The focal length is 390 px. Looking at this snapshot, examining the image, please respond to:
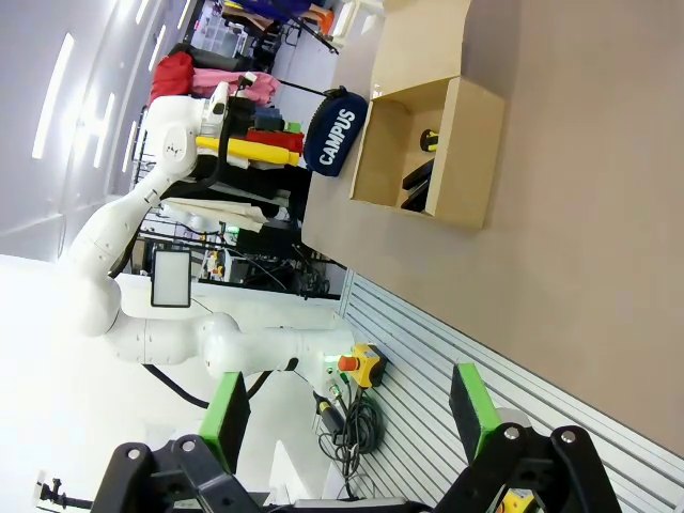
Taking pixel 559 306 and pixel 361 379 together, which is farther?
pixel 361 379

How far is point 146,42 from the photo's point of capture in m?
5.17

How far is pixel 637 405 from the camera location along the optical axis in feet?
0.86

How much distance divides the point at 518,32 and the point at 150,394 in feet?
4.96

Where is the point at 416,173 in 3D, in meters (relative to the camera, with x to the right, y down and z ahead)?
(0.116, -0.142, 0.592)

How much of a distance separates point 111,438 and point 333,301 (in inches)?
39.57

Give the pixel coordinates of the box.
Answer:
[429,145]

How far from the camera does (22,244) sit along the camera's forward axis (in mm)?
2452

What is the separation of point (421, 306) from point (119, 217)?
2.022 feet

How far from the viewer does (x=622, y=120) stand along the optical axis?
302mm

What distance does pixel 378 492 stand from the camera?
81.9 cm

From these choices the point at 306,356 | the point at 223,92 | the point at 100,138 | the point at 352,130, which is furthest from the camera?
the point at 100,138

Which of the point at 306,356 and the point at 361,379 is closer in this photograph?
the point at 361,379

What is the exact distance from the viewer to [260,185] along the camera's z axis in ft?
6.62

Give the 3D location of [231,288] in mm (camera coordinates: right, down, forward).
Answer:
(-361, 78, 1221)

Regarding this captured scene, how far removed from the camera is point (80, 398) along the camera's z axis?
1154 millimetres

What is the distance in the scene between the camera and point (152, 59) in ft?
19.62

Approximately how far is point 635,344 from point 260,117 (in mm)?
1971
